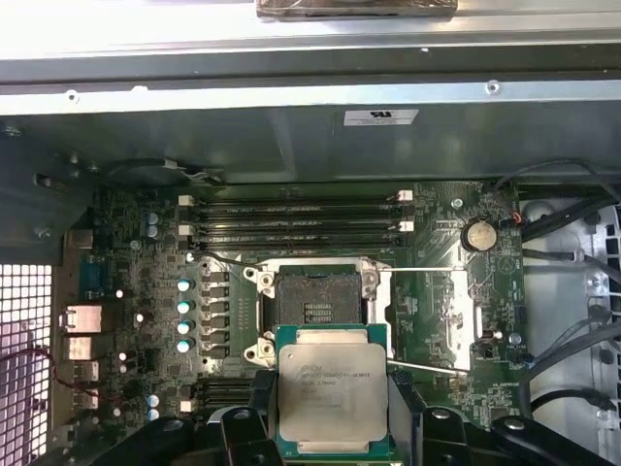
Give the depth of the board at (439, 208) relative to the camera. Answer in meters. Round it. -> 0.27
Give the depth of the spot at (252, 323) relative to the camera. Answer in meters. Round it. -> 0.27
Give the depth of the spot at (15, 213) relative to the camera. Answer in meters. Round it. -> 0.18
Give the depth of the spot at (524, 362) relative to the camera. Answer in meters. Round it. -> 0.26
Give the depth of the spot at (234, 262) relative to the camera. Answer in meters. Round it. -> 0.27
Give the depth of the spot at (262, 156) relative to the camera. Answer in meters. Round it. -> 0.21
